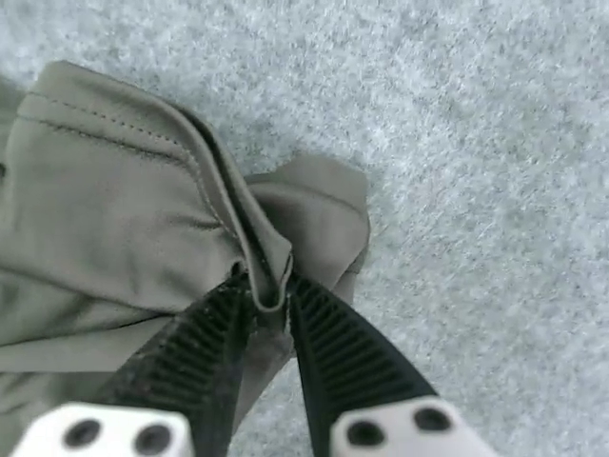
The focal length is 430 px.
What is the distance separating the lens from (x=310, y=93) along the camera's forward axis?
0.151m

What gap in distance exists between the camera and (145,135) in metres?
0.136

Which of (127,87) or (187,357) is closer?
(187,357)

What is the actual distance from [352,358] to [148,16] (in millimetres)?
120

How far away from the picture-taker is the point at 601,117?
171 mm

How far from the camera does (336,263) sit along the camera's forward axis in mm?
153

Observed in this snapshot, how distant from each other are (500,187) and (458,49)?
0.180 ft

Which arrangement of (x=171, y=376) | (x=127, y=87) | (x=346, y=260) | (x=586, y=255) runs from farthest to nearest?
(x=586, y=255)
(x=346, y=260)
(x=127, y=87)
(x=171, y=376)

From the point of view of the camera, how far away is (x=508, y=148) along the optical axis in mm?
167

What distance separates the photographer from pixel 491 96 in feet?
0.530

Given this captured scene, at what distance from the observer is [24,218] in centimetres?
13.7

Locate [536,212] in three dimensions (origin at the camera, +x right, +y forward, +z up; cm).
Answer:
(9.6, 17.5, 0.4)

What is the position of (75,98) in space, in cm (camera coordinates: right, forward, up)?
(-6.8, 13.2, 3.8)

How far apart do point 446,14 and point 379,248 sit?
8.7cm

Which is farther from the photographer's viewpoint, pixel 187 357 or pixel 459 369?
pixel 459 369

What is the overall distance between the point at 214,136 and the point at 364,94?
0.056m

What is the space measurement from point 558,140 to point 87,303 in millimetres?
185

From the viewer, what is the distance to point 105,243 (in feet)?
0.469

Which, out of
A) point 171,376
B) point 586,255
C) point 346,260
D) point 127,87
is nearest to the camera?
point 171,376

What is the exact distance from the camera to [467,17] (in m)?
0.154

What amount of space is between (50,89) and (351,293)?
12.3 centimetres

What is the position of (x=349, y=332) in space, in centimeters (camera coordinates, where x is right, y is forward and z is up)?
(1.2, 10.5, -2.7)

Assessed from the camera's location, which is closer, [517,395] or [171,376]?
[171,376]
